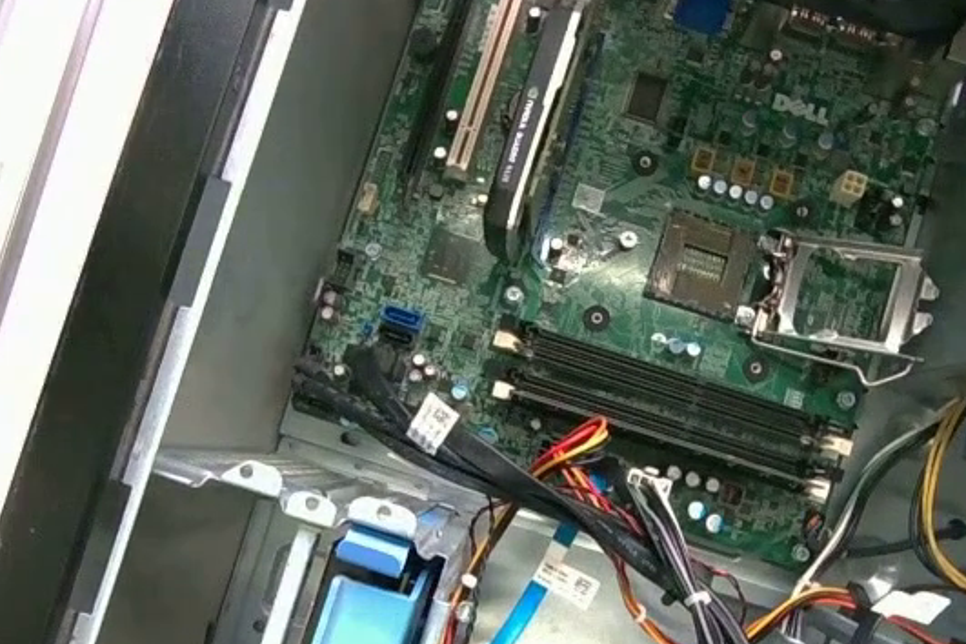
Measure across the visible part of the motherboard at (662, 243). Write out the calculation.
True size ~ 24.9 cm
Endpoints: (375, 142), (914, 332)
Size in the image = sqrt((914 - 375)**2 + (332 - 142)**2) = 572 px
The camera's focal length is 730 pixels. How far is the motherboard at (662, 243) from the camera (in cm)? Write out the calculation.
Depth = focal length * true size / size in the image = 730 * 24.9 / 572 = 31.8 cm
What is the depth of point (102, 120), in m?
0.346
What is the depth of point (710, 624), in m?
0.256
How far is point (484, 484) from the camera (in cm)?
25.7
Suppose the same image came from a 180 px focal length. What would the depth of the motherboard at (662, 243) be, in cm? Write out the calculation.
Depth = focal length * true size / size in the image = 180 * 24.9 / 572 = 7.8 cm
